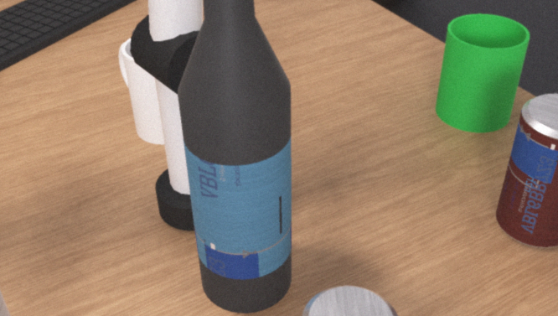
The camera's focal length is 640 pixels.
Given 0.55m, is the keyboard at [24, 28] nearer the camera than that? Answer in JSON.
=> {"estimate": false}
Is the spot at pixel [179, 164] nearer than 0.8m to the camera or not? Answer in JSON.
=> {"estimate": true}
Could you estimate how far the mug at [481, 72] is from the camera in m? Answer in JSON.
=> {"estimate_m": 0.656}
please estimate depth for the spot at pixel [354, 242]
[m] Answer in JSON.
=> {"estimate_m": 0.572}
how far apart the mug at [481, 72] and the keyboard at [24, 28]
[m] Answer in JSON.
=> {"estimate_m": 0.612}
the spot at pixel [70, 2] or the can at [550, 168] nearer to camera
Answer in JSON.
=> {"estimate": "can at [550, 168]"}
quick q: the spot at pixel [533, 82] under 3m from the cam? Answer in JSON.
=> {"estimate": true}
